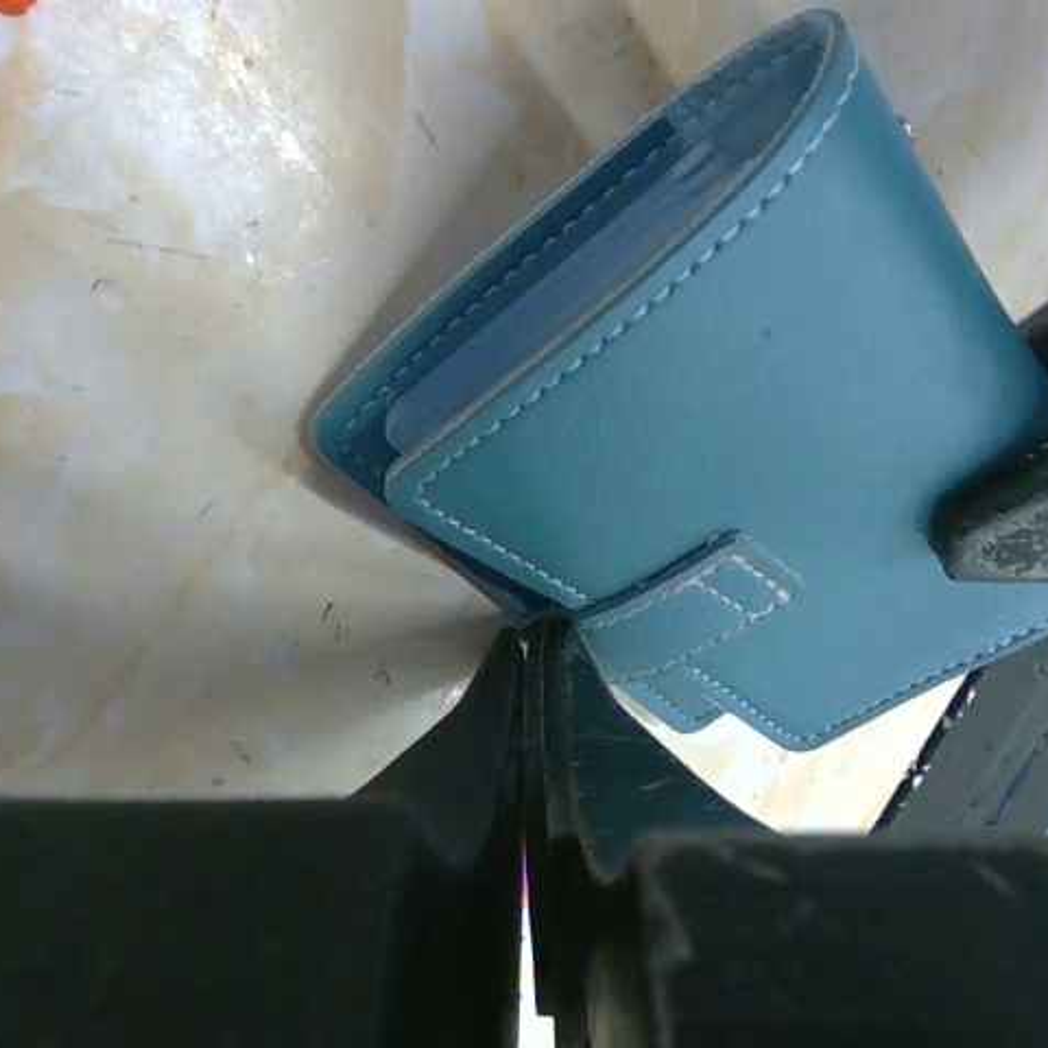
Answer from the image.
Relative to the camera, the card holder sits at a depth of 112 millimeters.
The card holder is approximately 77 millimeters in width.
